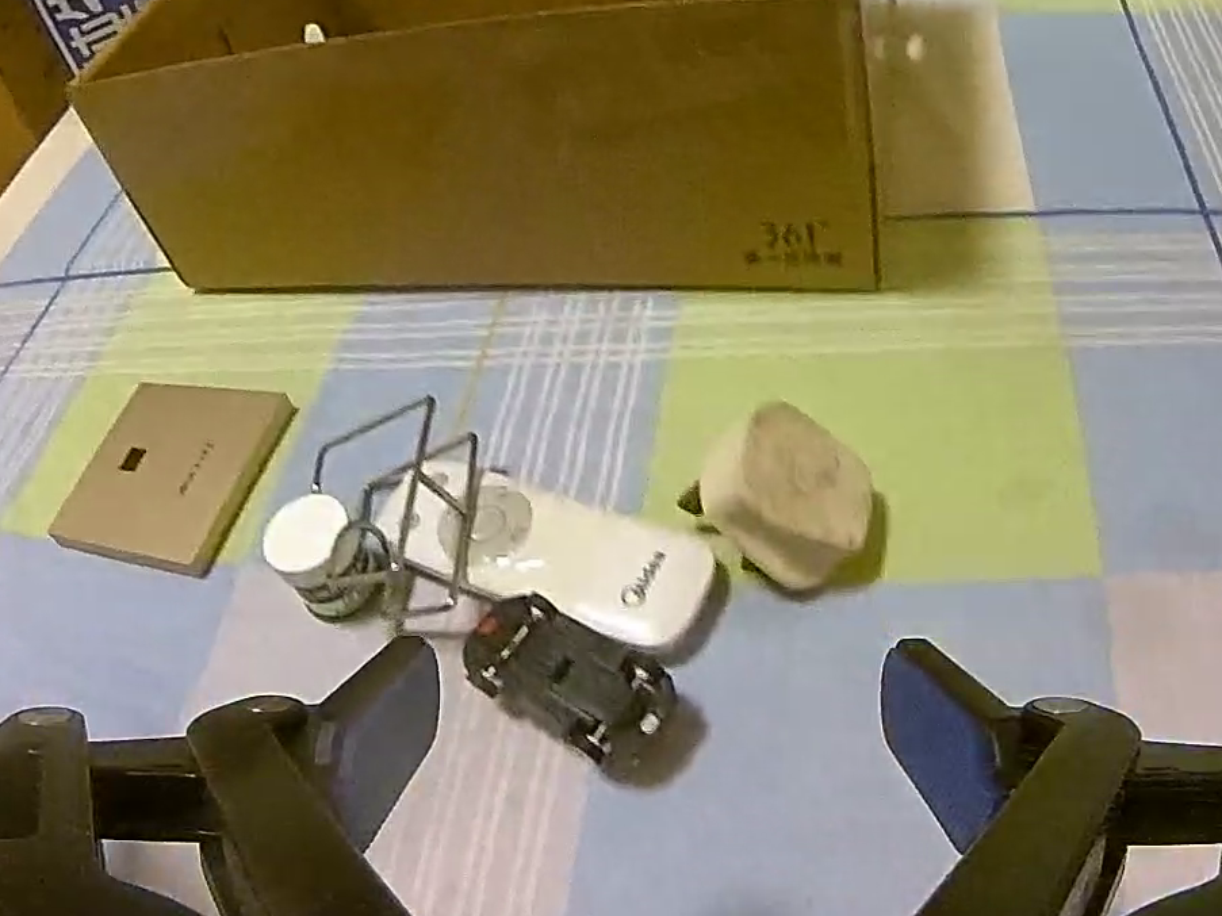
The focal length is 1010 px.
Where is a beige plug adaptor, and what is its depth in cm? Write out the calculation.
Position in the image: (793, 502)
Edges: (741, 559), (846, 444)
Size in the image = √((846 − 741)² + (559 − 444)²) = 156 px
Actual size ≈ 4.8 cm
Distance from the camera = focal length × actual size / size in the image = 1010 × 4.8 / 156 = 31.1 cm
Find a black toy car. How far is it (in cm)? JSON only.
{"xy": [570, 685], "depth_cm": 27.2}
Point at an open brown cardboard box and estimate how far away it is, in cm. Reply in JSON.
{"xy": [529, 157], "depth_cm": 35.8}
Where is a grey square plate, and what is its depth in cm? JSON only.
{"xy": [177, 475], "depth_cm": 37.2}
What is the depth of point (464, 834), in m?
0.267
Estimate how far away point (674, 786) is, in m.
0.267
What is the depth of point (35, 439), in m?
0.419
